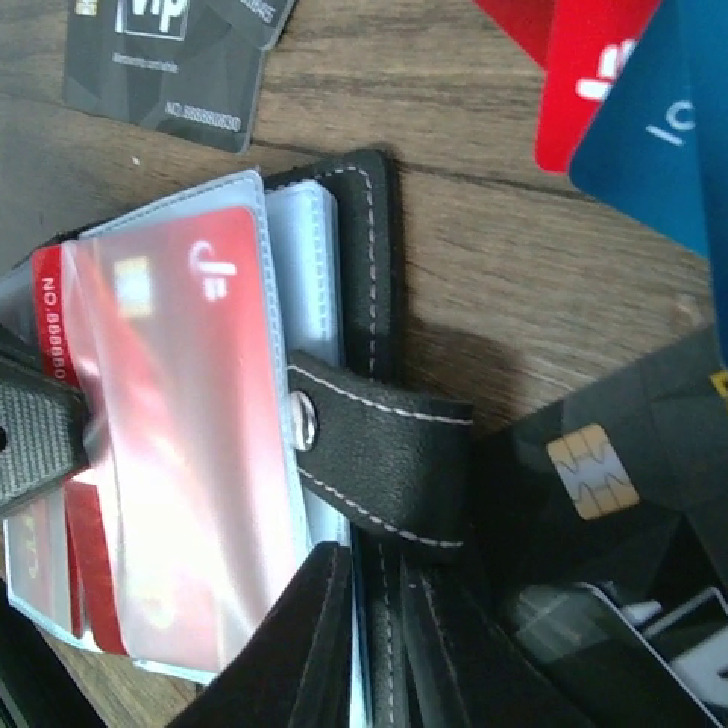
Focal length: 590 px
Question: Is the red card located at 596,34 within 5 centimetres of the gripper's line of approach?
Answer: nope

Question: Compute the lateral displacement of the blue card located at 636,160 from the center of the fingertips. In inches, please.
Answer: right: 1.2 inches

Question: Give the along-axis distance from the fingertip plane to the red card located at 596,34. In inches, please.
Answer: 0.4 inches

